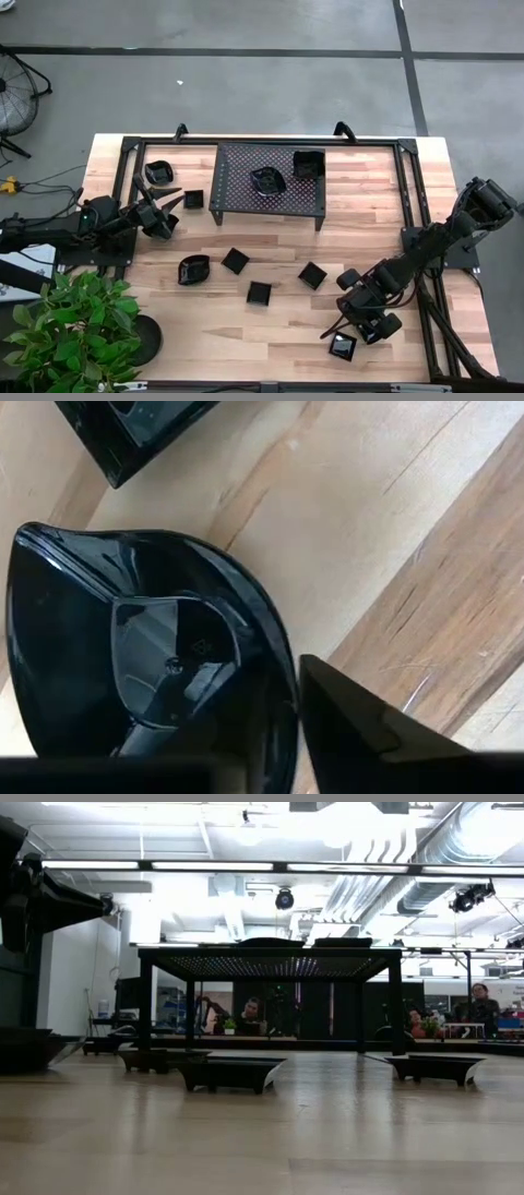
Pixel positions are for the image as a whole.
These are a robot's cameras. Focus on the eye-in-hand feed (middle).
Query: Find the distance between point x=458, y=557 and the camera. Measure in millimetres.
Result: The camera is 113 mm from point x=458, y=557.
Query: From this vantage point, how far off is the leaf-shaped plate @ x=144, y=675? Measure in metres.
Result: Looks like 0.108 m.
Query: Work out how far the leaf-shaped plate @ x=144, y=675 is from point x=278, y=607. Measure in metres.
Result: They're about 0.045 m apart.
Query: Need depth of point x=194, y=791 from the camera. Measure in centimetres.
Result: Around 3.5 cm.
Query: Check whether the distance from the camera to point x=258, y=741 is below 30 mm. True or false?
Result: False.
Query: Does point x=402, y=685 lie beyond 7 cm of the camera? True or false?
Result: True.
